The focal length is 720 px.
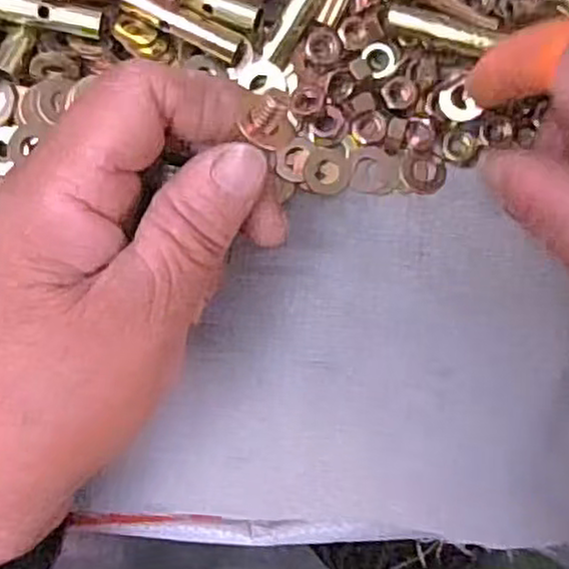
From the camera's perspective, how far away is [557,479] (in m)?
0.25

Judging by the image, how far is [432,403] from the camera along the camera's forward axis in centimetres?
24.9

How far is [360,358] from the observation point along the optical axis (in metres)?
0.25

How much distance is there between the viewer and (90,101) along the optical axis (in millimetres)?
173

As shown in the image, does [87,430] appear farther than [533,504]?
No

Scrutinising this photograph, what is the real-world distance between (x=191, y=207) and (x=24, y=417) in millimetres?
65

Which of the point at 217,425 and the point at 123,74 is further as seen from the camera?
the point at 217,425

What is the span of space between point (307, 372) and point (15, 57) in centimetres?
14.4

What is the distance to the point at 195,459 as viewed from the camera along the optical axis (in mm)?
247

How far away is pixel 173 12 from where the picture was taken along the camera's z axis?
23.5cm

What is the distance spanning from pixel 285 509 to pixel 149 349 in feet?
0.32

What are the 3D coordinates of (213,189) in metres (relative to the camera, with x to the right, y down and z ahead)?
(-0.018, -0.025, 0.183)

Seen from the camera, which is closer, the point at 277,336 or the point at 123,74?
the point at 123,74

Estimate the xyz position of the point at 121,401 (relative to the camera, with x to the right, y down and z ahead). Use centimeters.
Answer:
(-4.1, 2.9, 17.7)

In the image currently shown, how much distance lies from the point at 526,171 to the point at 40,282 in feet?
0.46

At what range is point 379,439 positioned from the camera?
0.25 m

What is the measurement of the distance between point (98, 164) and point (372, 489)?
0.15m

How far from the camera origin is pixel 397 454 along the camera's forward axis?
24.9 cm

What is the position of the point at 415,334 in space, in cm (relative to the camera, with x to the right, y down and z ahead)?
(4.4, 1.7, 25.0)

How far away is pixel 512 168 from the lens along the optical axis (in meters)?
0.22
